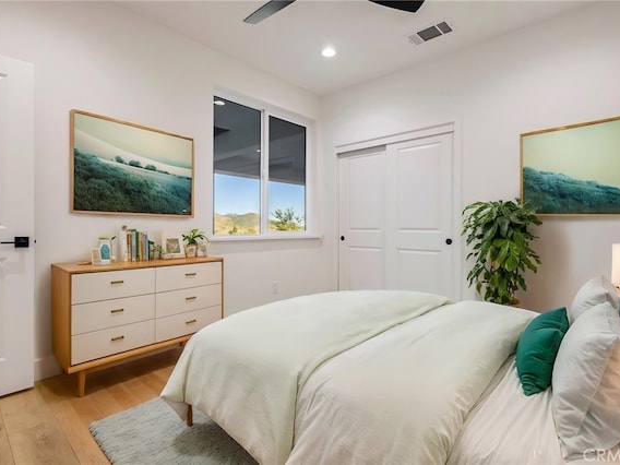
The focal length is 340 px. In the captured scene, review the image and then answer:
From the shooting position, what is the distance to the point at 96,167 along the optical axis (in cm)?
261

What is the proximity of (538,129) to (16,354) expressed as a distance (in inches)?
167

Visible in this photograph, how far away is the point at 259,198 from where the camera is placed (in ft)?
13.2

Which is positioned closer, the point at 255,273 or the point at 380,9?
the point at 380,9

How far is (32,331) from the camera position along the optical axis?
7.46 feet

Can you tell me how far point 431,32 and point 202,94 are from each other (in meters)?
2.19

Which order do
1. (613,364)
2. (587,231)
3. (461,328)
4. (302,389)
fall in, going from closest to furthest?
(613,364) < (302,389) < (461,328) < (587,231)

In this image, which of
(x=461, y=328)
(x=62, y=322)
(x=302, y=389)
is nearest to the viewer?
(x=302, y=389)

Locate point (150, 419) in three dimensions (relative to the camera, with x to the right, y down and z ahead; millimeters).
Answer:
(-885, 1037, 1905)

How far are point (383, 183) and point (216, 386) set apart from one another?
10.2 ft

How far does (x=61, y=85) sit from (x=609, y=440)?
3398 millimetres

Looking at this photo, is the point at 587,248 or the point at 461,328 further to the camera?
the point at 587,248

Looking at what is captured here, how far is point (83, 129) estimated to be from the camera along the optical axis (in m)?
2.54

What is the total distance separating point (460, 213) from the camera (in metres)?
3.38

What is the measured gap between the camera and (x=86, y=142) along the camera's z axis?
8.39 ft

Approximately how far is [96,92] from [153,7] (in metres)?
0.83

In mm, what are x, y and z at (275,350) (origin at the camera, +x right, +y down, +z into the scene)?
(-135, 469, 1352)

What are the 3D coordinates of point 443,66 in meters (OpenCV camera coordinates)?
(1.37, -1.70, 3.46)

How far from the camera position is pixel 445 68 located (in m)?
3.44

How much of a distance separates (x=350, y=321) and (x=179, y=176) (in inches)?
87.1

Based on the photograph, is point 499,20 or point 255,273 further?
point 255,273

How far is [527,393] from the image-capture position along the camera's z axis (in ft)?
3.64

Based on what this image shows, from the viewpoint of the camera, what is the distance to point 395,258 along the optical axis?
12.7 ft
